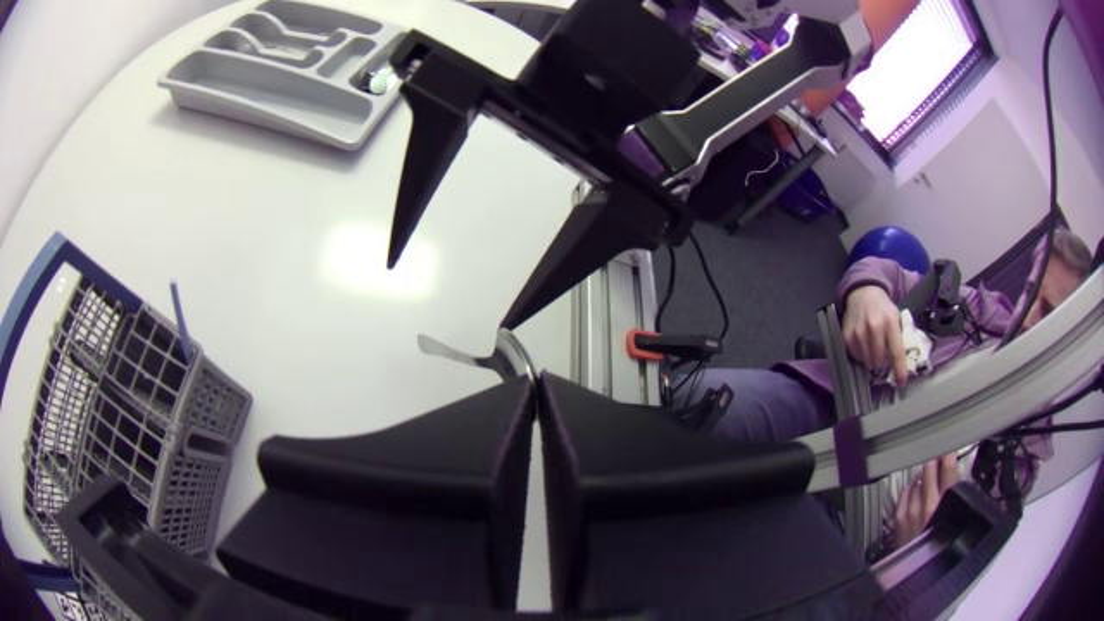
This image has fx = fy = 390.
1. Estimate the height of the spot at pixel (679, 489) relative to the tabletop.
around 30.2cm
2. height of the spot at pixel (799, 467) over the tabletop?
around 30.8cm
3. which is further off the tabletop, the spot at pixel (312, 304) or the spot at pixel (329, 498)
the spot at pixel (329, 498)
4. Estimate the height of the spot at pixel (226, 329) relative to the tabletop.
around 0.0cm
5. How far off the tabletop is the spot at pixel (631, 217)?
around 23.0cm
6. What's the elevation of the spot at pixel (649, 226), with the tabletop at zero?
around 22.8cm
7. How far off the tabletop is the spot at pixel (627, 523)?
around 29.7cm
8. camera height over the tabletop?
around 33.8cm
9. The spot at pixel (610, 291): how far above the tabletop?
around 3.6cm
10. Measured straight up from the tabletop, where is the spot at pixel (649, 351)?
around 4.7cm
